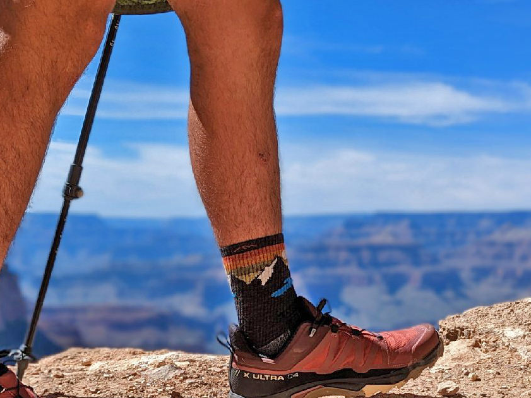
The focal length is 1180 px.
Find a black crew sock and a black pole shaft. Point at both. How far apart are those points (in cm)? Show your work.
Black crew sock: at (262, 292), depth ≈ 144.1 cm
Black pole shaft: at (71, 190), depth ≈ 168.2 cm
Difference across the image ≈ 29.5 cm
Depth difference = 168.2 - 144.1 = 24.1 cm
Total distance = √(difference across the image² + depth difference²) = √(29.5² + 24.1²) = 38.1 cm
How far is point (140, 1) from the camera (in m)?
1.55
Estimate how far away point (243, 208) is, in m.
1.41
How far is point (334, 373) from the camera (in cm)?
148.4
